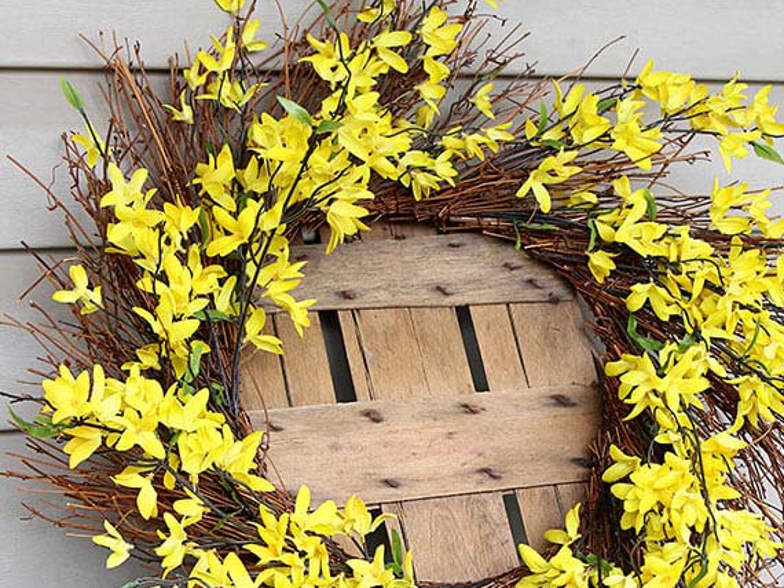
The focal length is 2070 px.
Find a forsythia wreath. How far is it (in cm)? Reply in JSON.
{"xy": [521, 175], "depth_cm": 152.7}
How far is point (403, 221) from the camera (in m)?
1.533
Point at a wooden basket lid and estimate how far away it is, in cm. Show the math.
Pixel: (435, 393)
Endpoints: (303, 255), (564, 511)
Span in pixels = √((564 − 303)² + (511 − 255)²) = 366 px
Actual span ≈ 26.6 cm
Depth = focal length × actual span ÷ span in pixels = 2070 × 26.6 ÷ 366 = 150.4 cm
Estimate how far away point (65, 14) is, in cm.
149.2
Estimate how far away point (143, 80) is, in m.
1.500
